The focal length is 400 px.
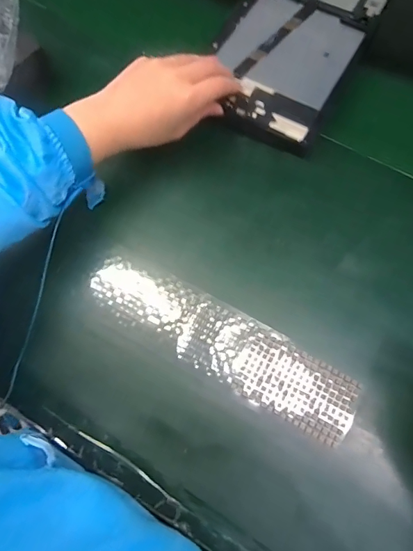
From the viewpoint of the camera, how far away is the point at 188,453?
0.340m

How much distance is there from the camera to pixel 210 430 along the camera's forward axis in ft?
1.128

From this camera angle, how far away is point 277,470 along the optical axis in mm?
331

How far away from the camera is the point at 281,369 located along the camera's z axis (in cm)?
35.4

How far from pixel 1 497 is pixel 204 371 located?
0.181 metres

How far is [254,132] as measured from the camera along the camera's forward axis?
0.406 meters

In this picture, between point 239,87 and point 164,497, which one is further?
point 239,87

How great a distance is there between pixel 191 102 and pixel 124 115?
63mm

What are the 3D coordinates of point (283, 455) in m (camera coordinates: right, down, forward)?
(0.064, 0.148, 0.334)

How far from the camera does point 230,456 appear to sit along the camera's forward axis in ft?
1.108

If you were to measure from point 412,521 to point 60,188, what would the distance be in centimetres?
39.8

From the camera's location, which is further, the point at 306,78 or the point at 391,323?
the point at 306,78

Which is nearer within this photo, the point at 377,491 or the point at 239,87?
the point at 377,491

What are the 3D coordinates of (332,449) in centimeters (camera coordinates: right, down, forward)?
(10.4, 14.3, 33.2)

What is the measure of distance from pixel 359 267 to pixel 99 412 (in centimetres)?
27.5

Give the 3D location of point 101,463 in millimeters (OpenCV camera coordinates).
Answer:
(-87, 157, 343)

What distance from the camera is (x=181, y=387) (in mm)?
354

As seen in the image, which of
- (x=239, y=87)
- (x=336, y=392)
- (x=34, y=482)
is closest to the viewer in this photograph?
(x=34, y=482)

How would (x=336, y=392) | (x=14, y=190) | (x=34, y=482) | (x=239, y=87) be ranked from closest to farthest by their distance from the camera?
(x=34, y=482)
(x=14, y=190)
(x=336, y=392)
(x=239, y=87)

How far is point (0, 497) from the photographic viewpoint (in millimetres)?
211

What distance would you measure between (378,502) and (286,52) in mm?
449

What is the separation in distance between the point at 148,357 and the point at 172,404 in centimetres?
4.6

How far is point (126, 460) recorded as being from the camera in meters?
0.343
